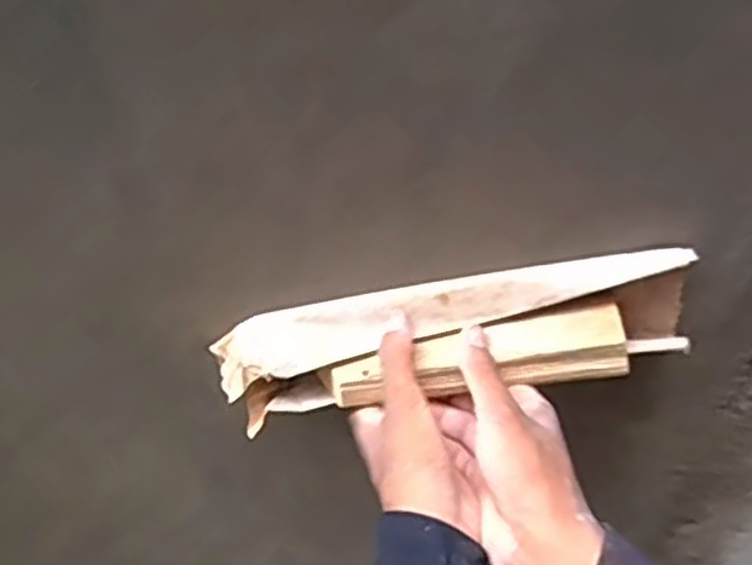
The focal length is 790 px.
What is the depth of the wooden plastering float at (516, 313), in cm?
48.0
